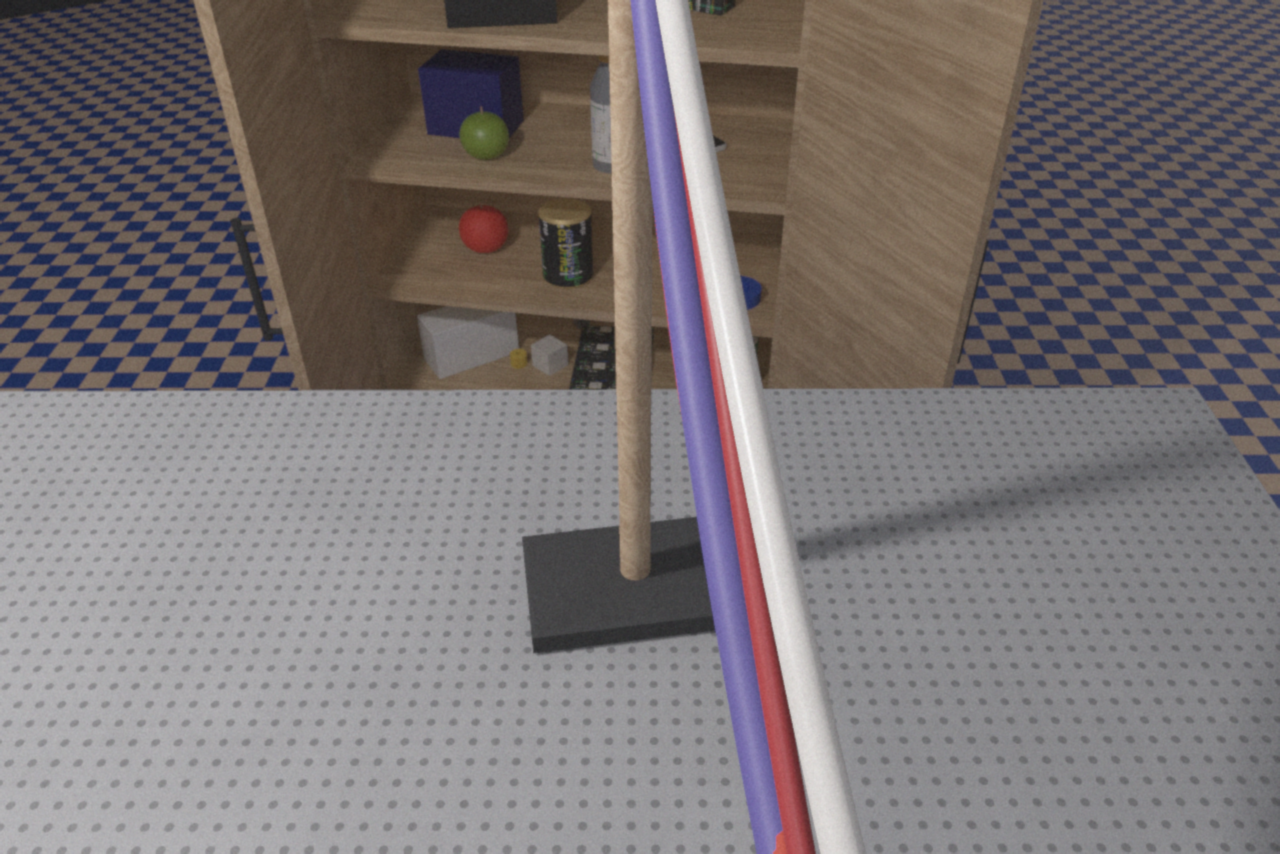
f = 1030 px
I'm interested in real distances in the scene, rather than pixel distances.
The Euclidean distance from pixel x=260, y=270 to pixel x=90, y=127 measures 0.87 m.
Between pixel x=898, y=363 and pixel x=1134, y=67, the distance is 1.99 m.
The distance from the camera to pixel x=898, y=363 is 1.20 m.
The real-world distance between pixel x=730, y=491 and pixel x=514, y=102 is approximately 1.30 m.
Pixel x=1134, y=67 appears at a camera distance of 2.69 m.
Out of pixel x=730, y=491 and pixel x=514, y=102, closest to the camera is pixel x=730, y=491.
Along the camera's viewing axis, pixel x=90, y=127 is 2.42 m out.
Looking through the camera, pixel x=823, y=785 is about 0.19 m away.
